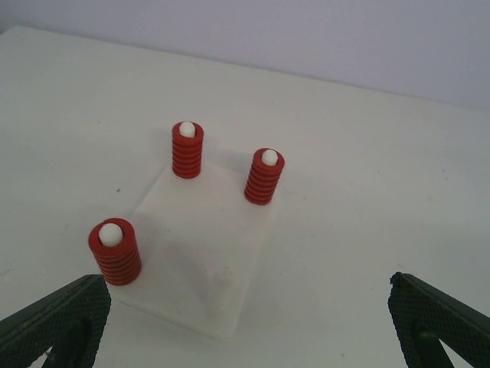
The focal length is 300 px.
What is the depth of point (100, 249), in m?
0.196
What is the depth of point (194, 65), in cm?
47.8
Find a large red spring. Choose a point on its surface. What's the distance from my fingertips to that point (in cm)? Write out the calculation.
Where the fingertips would meet: pixel (246, 295), depth ≈ 9.5 cm
Large red spring: pixel (118, 260), depth ≈ 20.4 cm
Forward = object depth - fingertip depth = 20.4 - 9.5 = 10.9 cm
Right of the fingertips ≈ -8.7 cm
Down from the fingertips ≈ 1.6 cm
Total distance = sqrt(forward^2 + right^2 + down^2) = sqrt(10.9^2 + (-8.7)^2 + 1.6^2) = 14.0 cm
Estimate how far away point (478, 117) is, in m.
0.520
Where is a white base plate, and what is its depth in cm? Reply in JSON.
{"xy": [200, 231], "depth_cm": 27.7}
